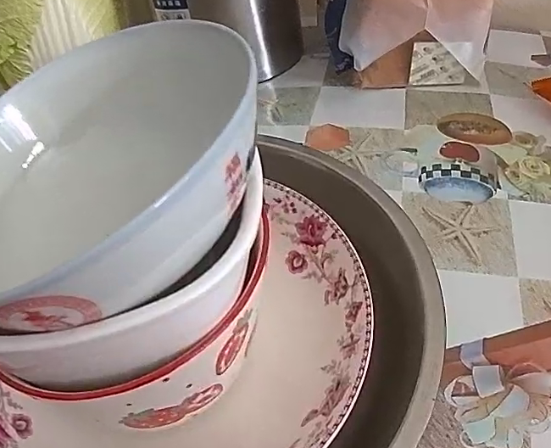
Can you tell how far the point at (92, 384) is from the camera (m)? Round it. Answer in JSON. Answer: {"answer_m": 0.14}
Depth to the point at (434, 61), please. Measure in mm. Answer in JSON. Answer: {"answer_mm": 372}
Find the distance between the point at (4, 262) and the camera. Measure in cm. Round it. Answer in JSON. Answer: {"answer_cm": 14}
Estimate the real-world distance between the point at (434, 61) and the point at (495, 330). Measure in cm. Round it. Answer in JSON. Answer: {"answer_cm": 22}
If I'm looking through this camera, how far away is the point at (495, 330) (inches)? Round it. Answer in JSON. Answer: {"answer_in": 9}
